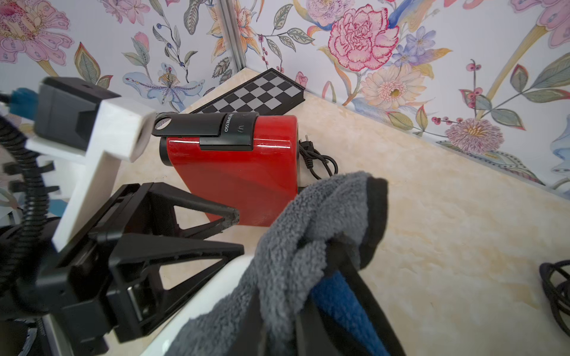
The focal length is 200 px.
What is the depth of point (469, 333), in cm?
27.7
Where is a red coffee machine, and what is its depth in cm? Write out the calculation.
Location: (230, 153)
Endpoints: (176, 170), (298, 168)
Apparent size = √((298 - 176)² + (170 - 168)²) = 122 px
True size ≈ 17.6 cm
Distance from the camera = focal length × true size / apparent size = 200 × 17.6 / 122 = 28.9 cm
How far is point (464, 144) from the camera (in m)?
0.453
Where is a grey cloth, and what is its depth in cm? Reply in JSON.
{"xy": [329, 209], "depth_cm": 8.5}
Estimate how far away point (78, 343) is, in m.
0.109
